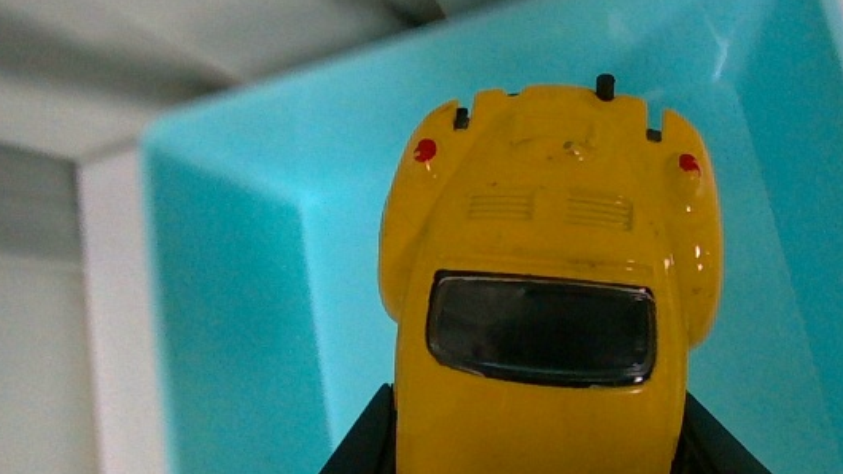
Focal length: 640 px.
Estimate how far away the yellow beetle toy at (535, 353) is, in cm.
7.7
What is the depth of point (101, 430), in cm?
35.7
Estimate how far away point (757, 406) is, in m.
0.260
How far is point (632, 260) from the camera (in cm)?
7.4
